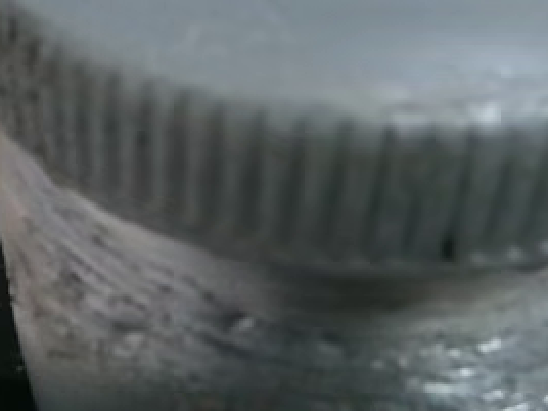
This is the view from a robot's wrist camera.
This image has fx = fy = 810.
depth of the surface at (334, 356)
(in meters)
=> Estimated at 0.059 m.
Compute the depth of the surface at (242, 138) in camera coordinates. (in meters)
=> I'd estimate 0.051 m.
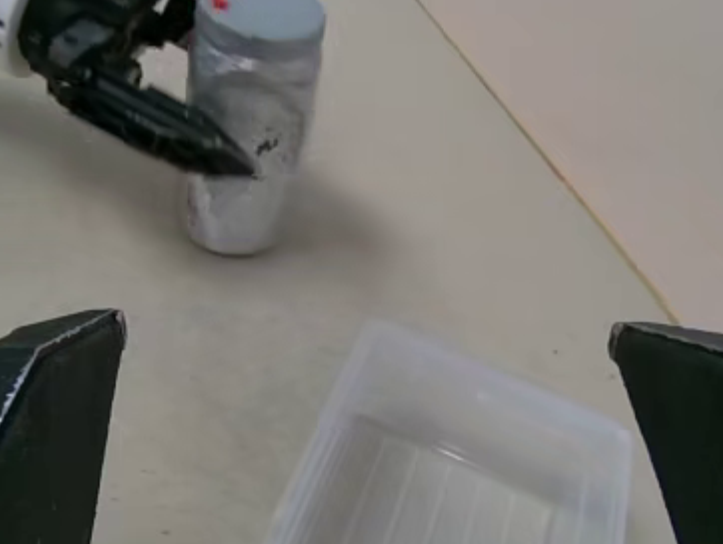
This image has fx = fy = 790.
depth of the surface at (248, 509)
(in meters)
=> Estimated at 0.269 m.
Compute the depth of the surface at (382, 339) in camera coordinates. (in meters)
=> I'd estimate 0.339 m.
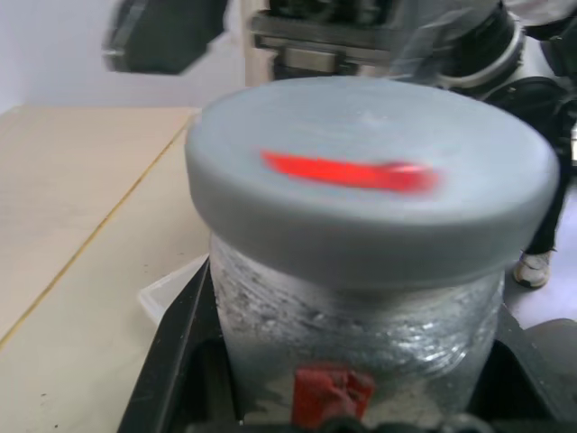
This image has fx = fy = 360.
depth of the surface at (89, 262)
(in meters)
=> Estimated at 0.333 m.
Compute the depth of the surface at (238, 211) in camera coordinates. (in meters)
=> I'd estimate 0.062 m.
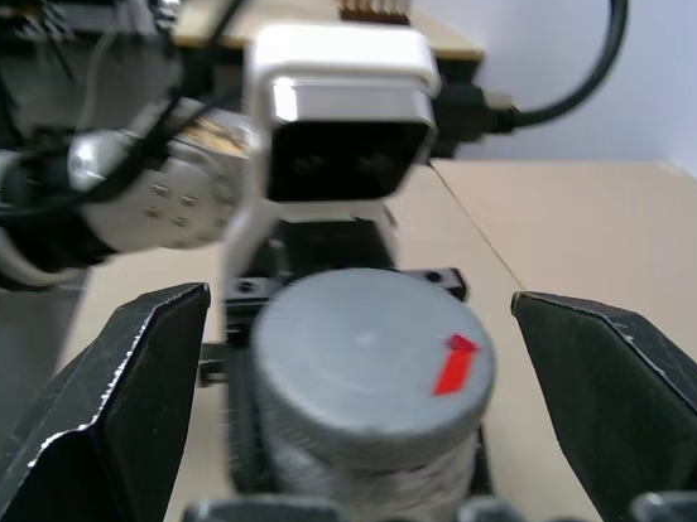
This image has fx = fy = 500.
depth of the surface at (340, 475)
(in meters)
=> Estimated at 0.090 m.
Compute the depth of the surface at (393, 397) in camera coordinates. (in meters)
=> I'd estimate 0.090 m.
